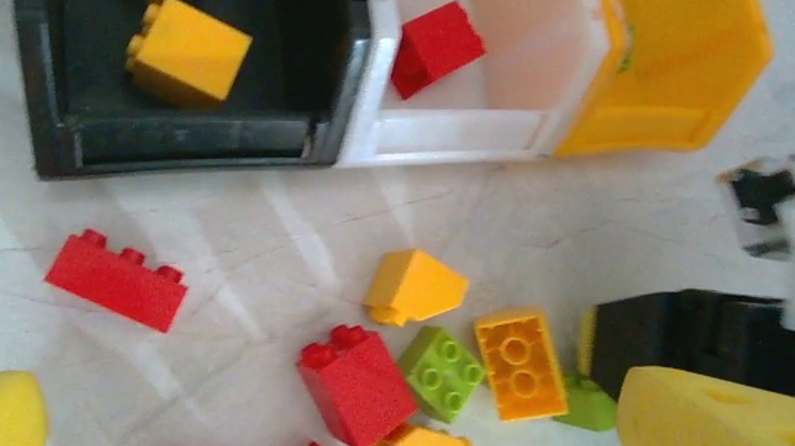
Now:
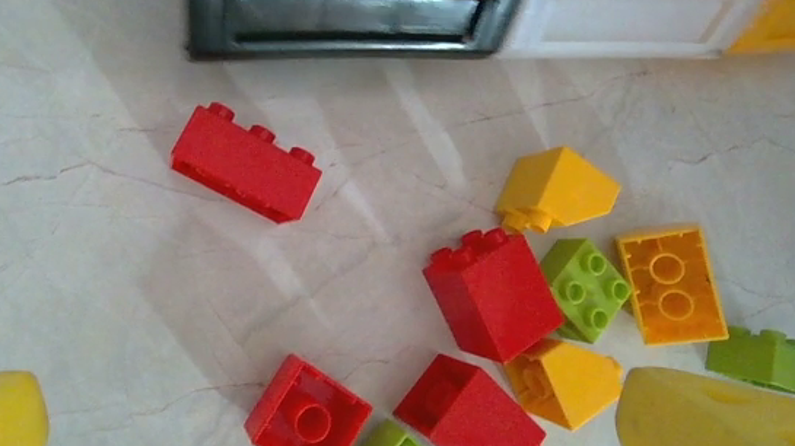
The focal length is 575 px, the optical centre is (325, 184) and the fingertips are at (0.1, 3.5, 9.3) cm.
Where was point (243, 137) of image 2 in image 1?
[113, 262]
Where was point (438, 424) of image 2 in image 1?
out of view
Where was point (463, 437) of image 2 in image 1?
out of view
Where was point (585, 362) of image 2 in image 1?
[437, 445]
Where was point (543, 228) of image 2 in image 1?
[398, 323]
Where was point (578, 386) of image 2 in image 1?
out of view
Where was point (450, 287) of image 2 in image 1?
[315, 382]
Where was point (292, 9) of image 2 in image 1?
[136, 136]
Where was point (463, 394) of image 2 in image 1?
out of view
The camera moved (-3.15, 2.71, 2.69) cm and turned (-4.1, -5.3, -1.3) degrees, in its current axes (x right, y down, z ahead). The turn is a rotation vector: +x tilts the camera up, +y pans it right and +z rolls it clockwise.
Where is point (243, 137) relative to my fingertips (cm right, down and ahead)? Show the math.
Match in image 1: (113, 262)
Lens distortion: small
Corrected for the turn = (113, 262) rotated by (4.1, 5.3, 1.3) degrees = (172, 215)
Disparity in y = 215 - 137 = 78 px
Pixels from centre = 215 - 184 = 31 px
Depth = (focal length * move down - pixels from centre * move ahead) / disparity = (575 * 2.71 - 31 * 2.69) / 78 = (1558.25 - 83.39) / 78 = 1474.86 / 78 = 18.9 cm
Right of the camera = (x - centre x) * depth / focal length = (243 - 325) * 18.9 / 575 = -2.7 cm
Down from the camera = (y - centre y) * depth / focal length = (137 - 184) * 18.9 / 575 = -1.5 cm
From the fingertips = (right, down, depth) - fingertips = (-2.7, -1.5, 18.9) - (0.1, 3.5, 9.3) = (-2.8, -5.0, 9.6) cm
If I closed now, would that point be between the fingertips? no
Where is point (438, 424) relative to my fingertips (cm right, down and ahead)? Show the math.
Match in image 1: out of view, so can't triangulate
Depth by eye: about 20.0 cm
Right of the camera: about 4.0 cm
Down from the camera: about 8.5 cm
From the fingertips = (right, down, depth) - fingertips = (4.0, 8.5, 20.0) - (0.1, 3.5, 9.3) = (3.9, 5.0, 10.7) cm
If I closed now, would that point be between the fingertips? no
